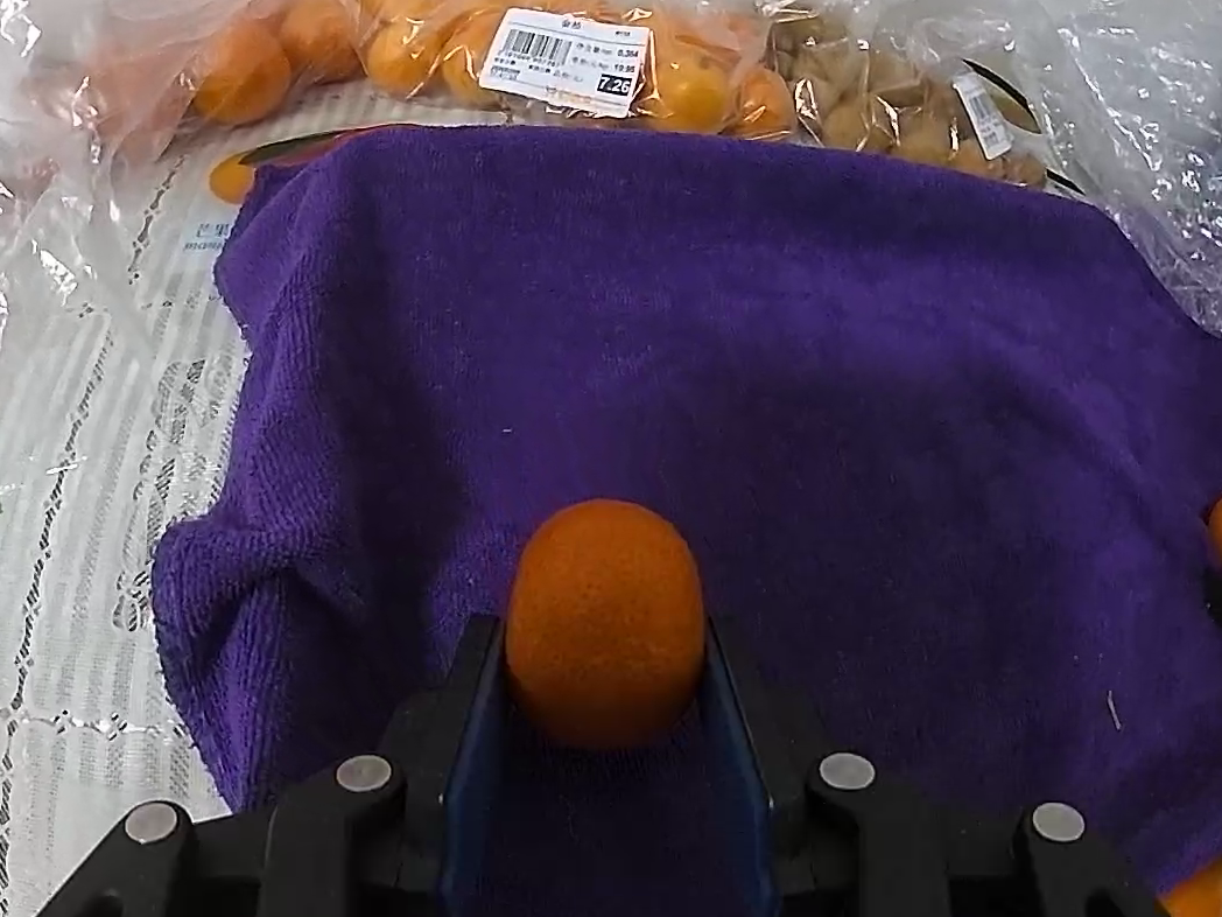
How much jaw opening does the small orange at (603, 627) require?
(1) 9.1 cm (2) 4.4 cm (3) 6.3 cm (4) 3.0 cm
4
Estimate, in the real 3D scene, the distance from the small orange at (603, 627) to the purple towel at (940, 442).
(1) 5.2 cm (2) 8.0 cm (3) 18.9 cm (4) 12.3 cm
4
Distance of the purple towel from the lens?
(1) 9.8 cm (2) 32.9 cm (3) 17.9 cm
3
